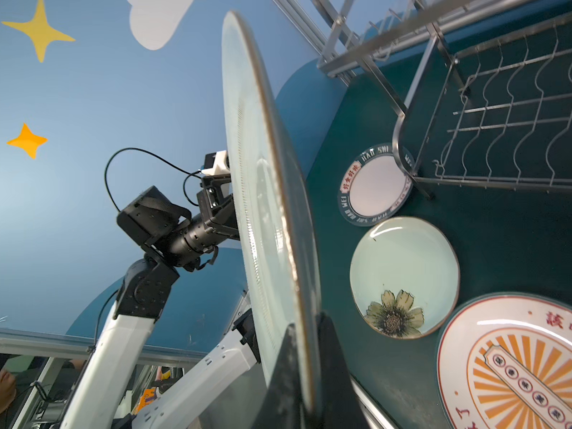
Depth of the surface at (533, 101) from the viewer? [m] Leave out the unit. 0.350
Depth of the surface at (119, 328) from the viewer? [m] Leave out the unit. 0.358
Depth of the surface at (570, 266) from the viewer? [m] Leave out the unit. 0.278
